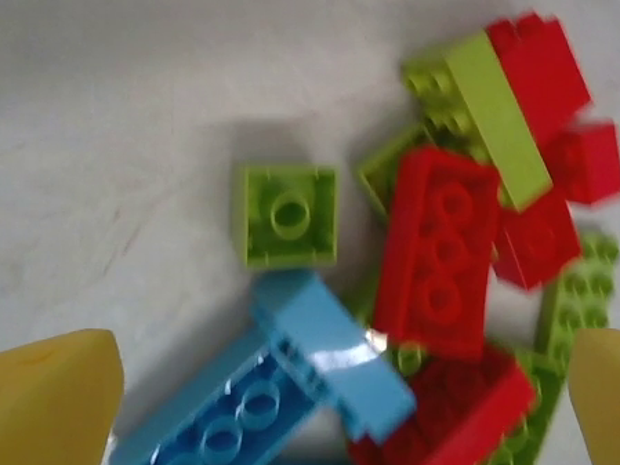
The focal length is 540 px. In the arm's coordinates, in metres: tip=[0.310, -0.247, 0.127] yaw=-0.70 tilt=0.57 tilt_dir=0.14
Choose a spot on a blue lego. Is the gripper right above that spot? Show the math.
Blue lego: pixel (315, 338)
Spot straight below the gripper: (232, 253)
Error right in the picture: about 0.023 m
Error up in the picture: about -0.028 m
Picture right, in the arm's axes = (cos(yaw), sin(yaw)) = (cos(-0.70), sin(-0.70)) = (0.765, -0.644)
Picture up, in the arm's axes = (-sin(yaw), cos(yaw)) = (0.644, 0.765)
Move = error right * picture right + error up * picture up = 0.023 * (0.765, -0.644) + (-0.028) * (0.644, 0.765) = (0.000, -0.036) m
Target = tip + move = (0.310, -0.247) + (0.000, -0.036) = (0.310, -0.283) m
Length of the move = sqrt(0.000^2 + (-0.036)^2) = 0.036 m
Lined up (within 0.02 m)? 0.036 >= 0.02, so no
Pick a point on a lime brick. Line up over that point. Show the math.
Lime brick: pixel (285, 226)
Spot straight below the gripper: (232, 253)
Error right in the picture: about 0.016 m
Error up in the picture: about 0.008 m
Picture right, in the arm's axes = (cos(yaw), sin(yaw)) = (cos(-0.70), sin(-0.70)) = (0.765, -0.644)
Picture up, in the arm's axes = (-sin(yaw), cos(yaw)) = (0.644, 0.765)
Move = error right * picture right + error up * picture up = 0.016 * (0.765, -0.644) + 0.008 * (0.644, 0.765) = (0.017, -0.004) m
Target = tip + move = (0.310, -0.247) + (0.017, -0.004) = (0.327, -0.251) m
Length of the move = sqrt(0.017^2 + (-0.004)^2) = 0.017 m
Lined up already (within 0.02 m)? 0.017 < 0.02, so yes
